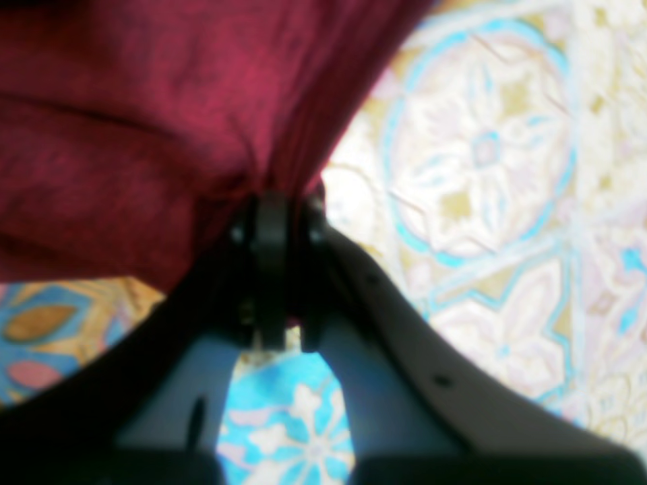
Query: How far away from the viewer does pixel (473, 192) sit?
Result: 14.6 cm
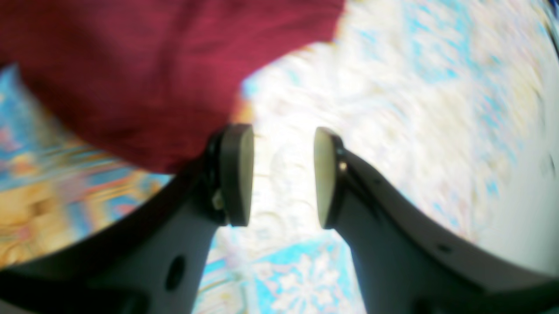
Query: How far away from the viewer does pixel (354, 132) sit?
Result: 19.6 cm
